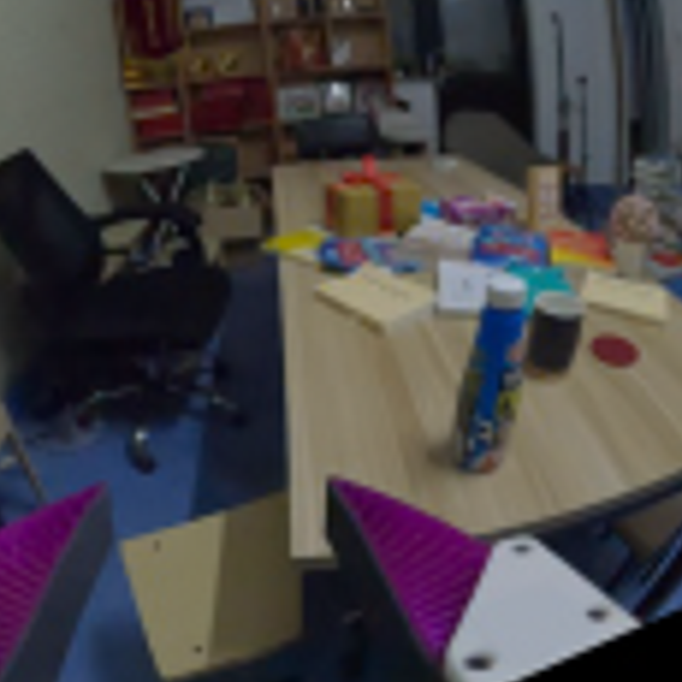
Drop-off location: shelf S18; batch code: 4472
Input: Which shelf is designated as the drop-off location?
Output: The designated drop-off location is shelf S18.
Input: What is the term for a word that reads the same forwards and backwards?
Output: A palindrome
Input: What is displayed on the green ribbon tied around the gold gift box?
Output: The ribbon on the gold gift box is red, not green, and nothing is plainly displayed on it.
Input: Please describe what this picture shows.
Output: The picture shows an office-like room seen from above a gripper with purple ridged pads, with a cluttered light wooden table, a black chair on a blue floor, and shelves in the background.
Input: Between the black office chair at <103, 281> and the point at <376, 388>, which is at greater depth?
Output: the black office chair
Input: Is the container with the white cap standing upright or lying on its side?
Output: Standing upright
